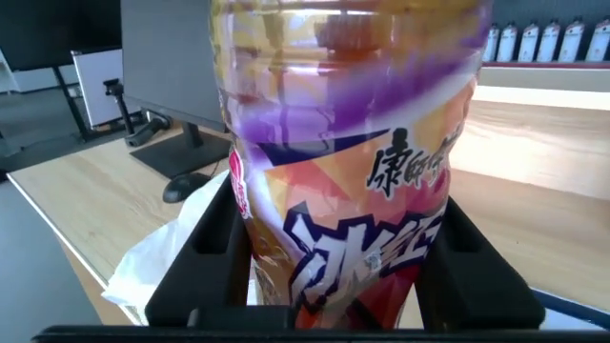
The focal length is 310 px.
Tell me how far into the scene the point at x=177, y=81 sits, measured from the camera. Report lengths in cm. 62.2 centimeters.
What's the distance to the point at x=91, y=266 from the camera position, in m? 0.424 meters.
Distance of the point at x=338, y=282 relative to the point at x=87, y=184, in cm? 72.6 centimeters.
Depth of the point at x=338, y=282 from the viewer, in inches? 3.1 inches.
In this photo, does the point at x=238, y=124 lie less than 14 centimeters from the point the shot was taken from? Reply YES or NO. YES.
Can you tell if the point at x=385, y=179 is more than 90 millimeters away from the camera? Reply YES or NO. NO.
